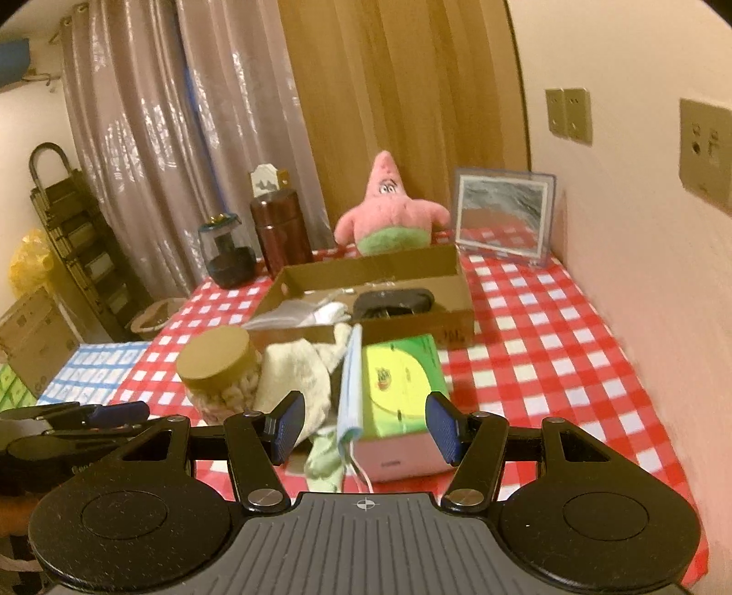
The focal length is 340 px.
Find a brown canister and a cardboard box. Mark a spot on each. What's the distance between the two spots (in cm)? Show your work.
Brown canister: pixel (275, 211), depth: about 67.3 cm
Cardboard box: pixel (433, 267), depth: about 62.0 cm
Gap across the image: about 33.8 cm
Depth gap = 67.3 - 62.0 = 5.3 cm
Total distance = sqrt(gap across the image^2 + depth gap^2) = sqrt(33.8^2 + 5.3^2) = 34.2 cm
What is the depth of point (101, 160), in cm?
154.5
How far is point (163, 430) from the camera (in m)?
0.083
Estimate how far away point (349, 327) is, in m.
0.416
